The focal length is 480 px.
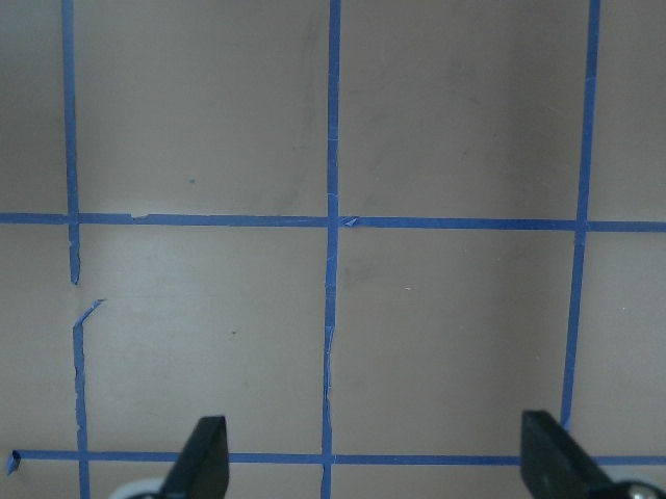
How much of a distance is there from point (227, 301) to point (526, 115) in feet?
1.079

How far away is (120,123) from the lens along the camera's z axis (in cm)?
44.1

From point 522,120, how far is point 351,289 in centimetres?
22.3

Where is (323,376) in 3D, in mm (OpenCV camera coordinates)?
(-11, 124, 475)

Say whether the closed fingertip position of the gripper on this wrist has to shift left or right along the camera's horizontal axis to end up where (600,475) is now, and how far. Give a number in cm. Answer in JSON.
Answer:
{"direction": "right", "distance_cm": 4.9}

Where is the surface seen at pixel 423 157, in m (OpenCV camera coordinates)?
(0.082, -0.087, 0.448)

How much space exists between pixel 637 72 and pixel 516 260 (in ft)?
0.662

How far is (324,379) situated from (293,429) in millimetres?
60

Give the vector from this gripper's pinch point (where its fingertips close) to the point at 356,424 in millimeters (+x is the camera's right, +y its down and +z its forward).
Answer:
(10, 116, 322)

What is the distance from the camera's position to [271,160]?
0.447 meters

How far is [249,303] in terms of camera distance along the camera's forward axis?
1.525ft

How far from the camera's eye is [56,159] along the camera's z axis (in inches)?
17.53

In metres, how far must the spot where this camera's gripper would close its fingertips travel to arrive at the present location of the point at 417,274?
0.311

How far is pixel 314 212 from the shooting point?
0.454m

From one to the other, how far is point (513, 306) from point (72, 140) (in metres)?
0.443

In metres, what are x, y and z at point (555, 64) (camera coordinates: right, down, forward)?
(0.200, -0.169, 0.437)

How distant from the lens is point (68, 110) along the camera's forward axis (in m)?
0.439

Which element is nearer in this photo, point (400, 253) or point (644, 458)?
point (400, 253)

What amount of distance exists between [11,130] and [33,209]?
74 mm

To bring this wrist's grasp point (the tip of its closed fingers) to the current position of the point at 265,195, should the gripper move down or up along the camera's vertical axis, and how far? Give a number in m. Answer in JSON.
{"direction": "up", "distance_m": 0.109}

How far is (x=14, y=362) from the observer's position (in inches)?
18.54

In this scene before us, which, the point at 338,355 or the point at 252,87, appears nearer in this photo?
the point at 252,87

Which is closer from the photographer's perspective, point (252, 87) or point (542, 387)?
point (252, 87)

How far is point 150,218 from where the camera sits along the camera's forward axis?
1.487 ft

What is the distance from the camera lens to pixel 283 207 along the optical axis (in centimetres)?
45.3
